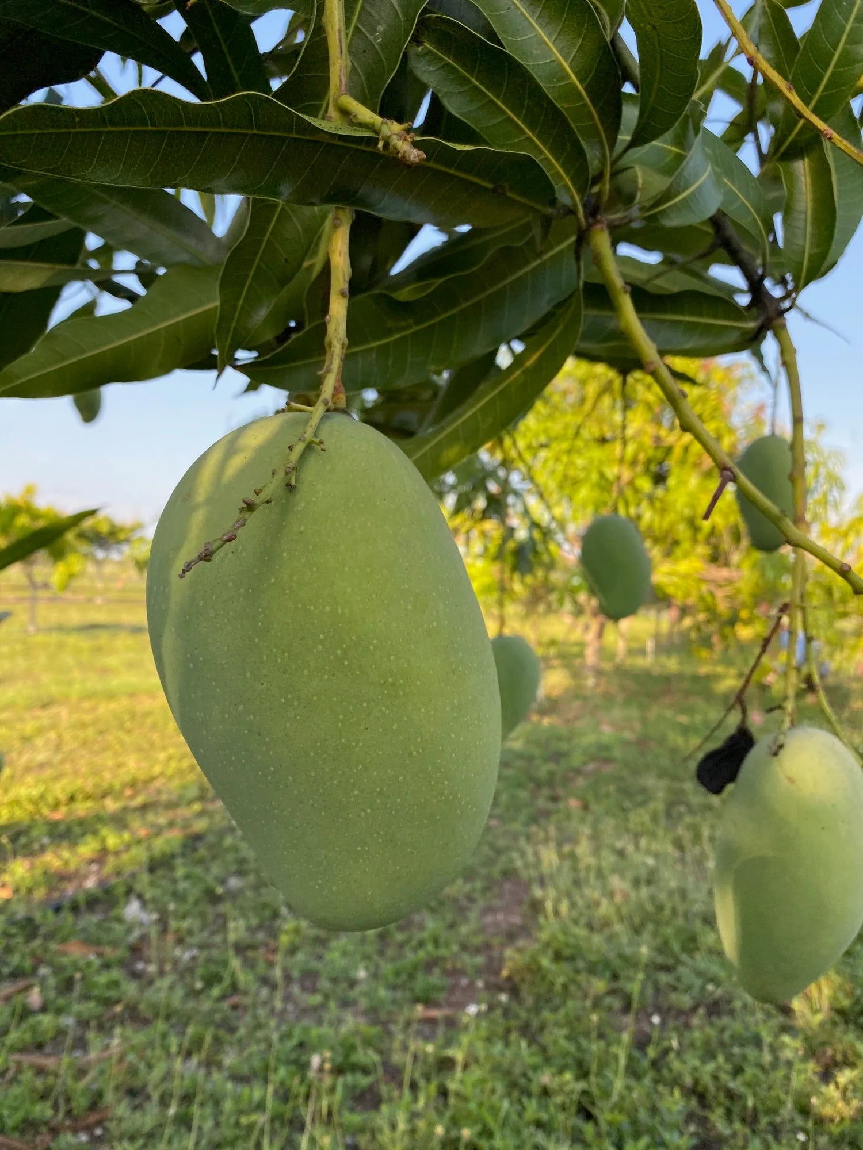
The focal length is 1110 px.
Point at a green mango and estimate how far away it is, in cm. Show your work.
Pixel: (331, 670)
Edge pixels: (262, 422), (396, 919)
Apparent size = √((396 − 262)² + (919 − 422)²) = 515 px
Physical size ≈ 13.5 cm
Depth = focal length × physical size ÷ apparent size = 1110 × 13.5 ÷ 515 = 29.1 cm
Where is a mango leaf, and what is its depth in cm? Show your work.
Pixel: (435, 321)
Edge pixels: (253, 380), (575, 265)
Apparent size = √((575 − 253)² + (380 − 265)²) = 342 px
Physical size ≈ 12.3 cm
Depth = focal length × physical size ÷ apparent size = 1110 × 12.3 ÷ 342 = 39.9 cm
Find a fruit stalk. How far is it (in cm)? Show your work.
Pixel: (800, 525)
Edge pixels: (775, 753), (782, 318)
Apparent size = √((782 − 775)² + (753 − 318)²) = 435 px
Physical size ≈ 16.2 cm
Depth = focal length × physical size ÷ apparent size = 1110 × 16.2 ÷ 435 = 41.3 cm
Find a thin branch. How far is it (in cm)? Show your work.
Pixel: (744, 684)
Edge pixels: (684, 761), (787, 604)
Apparent size = √((787 − 684)² + (761 − 604)²) = 188 px
Physical size ≈ 7.5 cm
Depth = focal length × physical size ÷ apparent size = 1110 × 7.5 ÷ 188 = 44.3 cm
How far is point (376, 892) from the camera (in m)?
0.294
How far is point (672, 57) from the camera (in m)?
0.334
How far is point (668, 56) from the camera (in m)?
0.335
